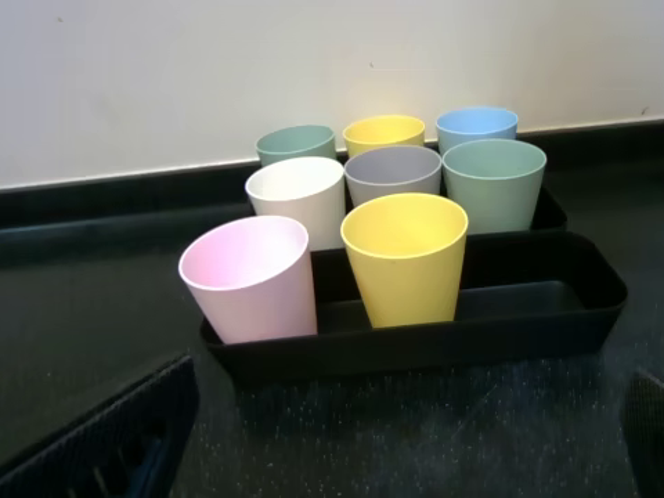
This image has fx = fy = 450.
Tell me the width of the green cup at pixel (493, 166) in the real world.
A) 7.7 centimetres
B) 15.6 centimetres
A)
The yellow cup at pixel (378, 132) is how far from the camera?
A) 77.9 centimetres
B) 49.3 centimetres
B)
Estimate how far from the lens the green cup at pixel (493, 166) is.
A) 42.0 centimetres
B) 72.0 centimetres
A)
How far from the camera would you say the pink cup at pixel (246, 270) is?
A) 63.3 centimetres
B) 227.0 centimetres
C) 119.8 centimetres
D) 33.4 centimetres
D)
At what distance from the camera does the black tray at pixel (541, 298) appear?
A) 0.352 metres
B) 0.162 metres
A)
